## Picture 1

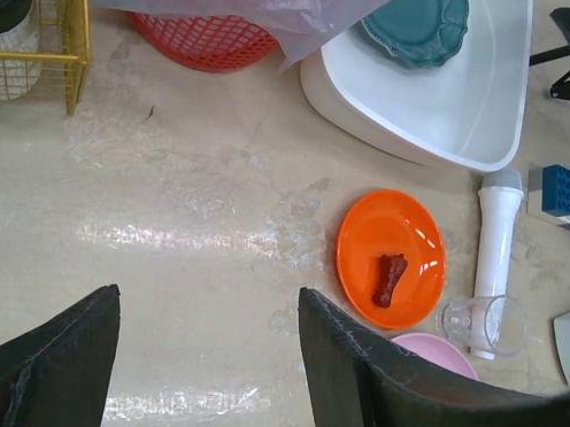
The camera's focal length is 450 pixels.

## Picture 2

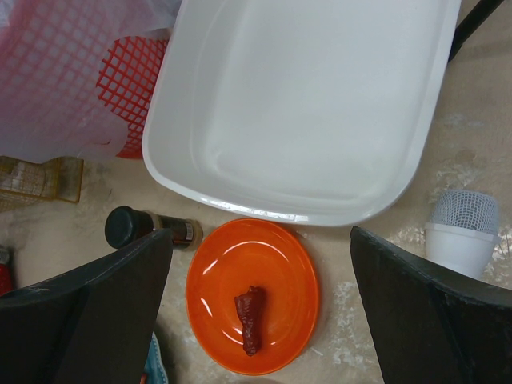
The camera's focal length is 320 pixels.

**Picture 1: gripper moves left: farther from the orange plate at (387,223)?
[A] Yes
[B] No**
A

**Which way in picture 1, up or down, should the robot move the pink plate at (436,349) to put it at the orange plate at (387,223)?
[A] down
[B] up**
B

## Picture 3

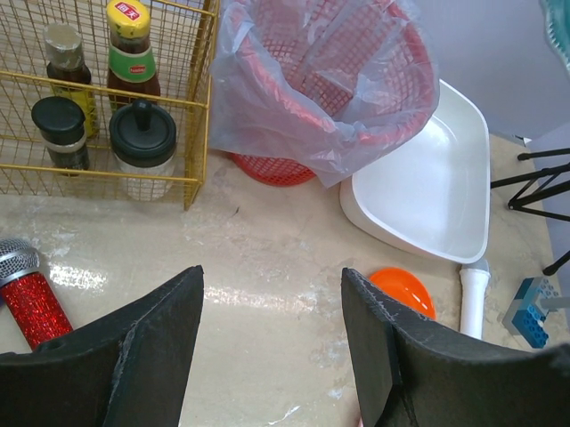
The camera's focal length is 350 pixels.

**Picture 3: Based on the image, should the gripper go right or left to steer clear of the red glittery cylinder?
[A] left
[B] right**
B

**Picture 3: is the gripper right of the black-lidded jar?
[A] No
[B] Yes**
B

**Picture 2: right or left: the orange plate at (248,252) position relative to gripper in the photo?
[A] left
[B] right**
A

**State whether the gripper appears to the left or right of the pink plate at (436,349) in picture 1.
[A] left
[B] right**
A

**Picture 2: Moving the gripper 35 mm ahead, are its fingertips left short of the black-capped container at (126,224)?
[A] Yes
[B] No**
A

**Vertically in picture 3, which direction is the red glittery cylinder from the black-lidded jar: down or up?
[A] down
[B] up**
A

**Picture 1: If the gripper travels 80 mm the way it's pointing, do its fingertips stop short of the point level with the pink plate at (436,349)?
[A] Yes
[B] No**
A

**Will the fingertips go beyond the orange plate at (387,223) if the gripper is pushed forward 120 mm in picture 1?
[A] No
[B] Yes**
A

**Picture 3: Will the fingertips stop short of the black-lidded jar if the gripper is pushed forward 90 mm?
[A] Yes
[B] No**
A

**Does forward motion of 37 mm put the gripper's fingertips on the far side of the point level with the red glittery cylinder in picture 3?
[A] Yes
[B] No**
B

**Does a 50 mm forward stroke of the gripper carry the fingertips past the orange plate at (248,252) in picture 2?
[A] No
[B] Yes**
A

